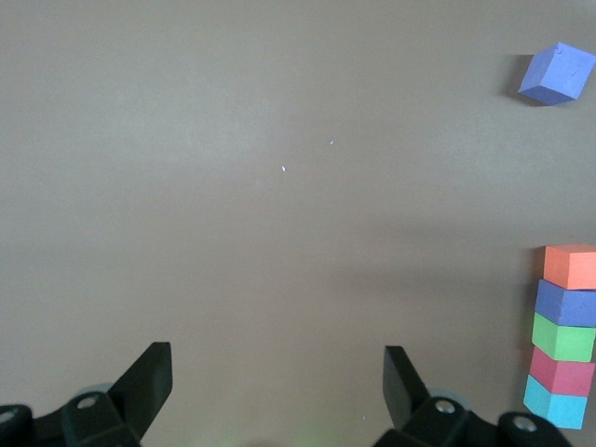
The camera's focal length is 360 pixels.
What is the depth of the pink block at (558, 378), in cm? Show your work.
Real size ≈ 5.4 cm
Edge pixels: (555, 393), (564, 361)
Size in pixels = √((564 - 555)² + (393 - 361)²) = 33 px
Depth = focal length × real size / size in pixels = 360 × 5.4 / 33 = 58.9 cm
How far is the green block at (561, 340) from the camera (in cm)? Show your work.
Real size ≈ 5.8 cm
Edge pixels: (556, 360), (565, 326)
Size in pixels = √((565 - 556)² + (360 - 326)²) = 35 px
Depth = focal length × real size / size in pixels = 360 × 5.8 / 35 = 59.7 cm
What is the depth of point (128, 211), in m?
0.621
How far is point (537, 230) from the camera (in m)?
0.607
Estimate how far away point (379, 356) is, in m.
0.649
